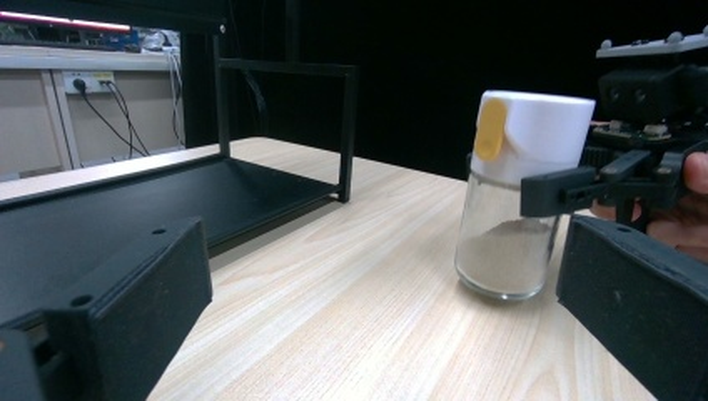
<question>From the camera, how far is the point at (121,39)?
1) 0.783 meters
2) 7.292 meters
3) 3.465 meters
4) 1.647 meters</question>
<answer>4</answer>
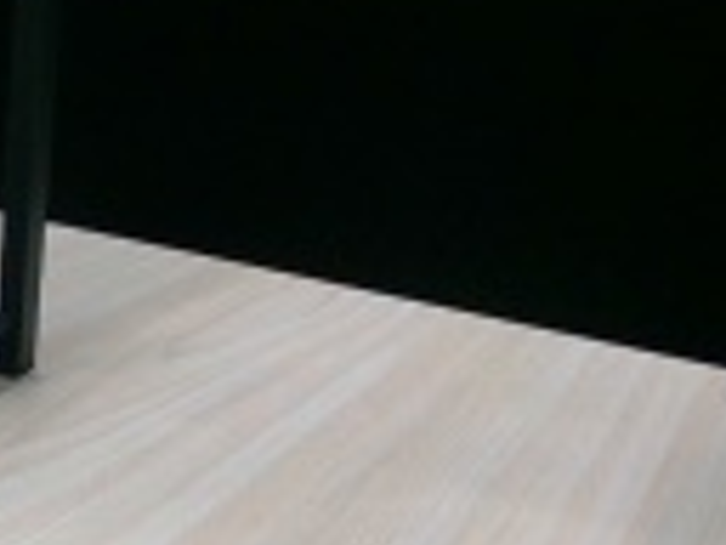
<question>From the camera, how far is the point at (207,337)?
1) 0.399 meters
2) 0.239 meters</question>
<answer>1</answer>
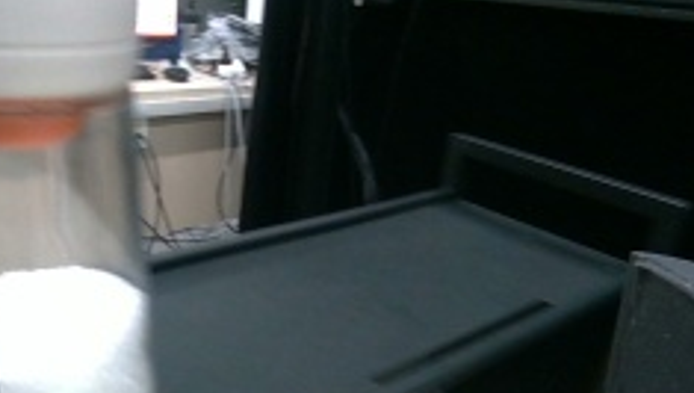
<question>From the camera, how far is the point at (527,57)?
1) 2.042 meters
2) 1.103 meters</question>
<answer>2</answer>
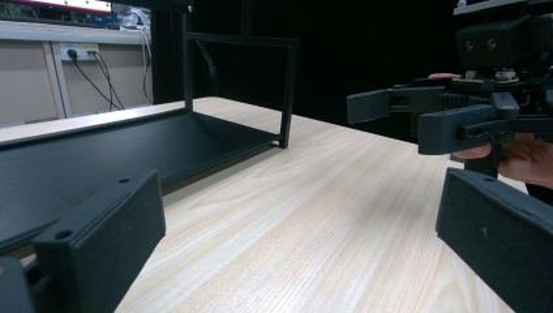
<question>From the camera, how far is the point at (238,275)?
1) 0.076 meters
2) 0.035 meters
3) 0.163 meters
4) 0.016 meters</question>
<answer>3</answer>
